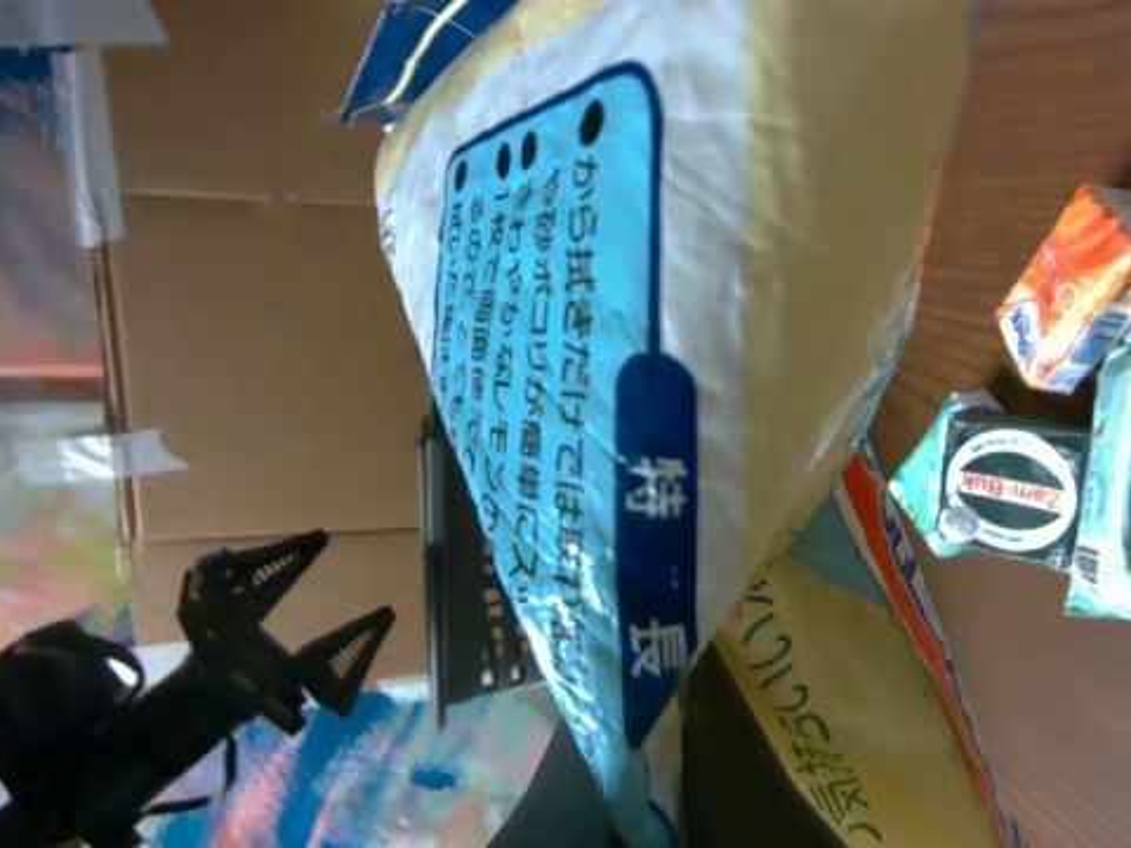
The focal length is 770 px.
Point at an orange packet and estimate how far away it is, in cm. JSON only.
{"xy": [1108, 257], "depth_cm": 29.1}
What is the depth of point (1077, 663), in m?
0.35
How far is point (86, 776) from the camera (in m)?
0.46
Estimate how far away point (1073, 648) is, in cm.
35.3
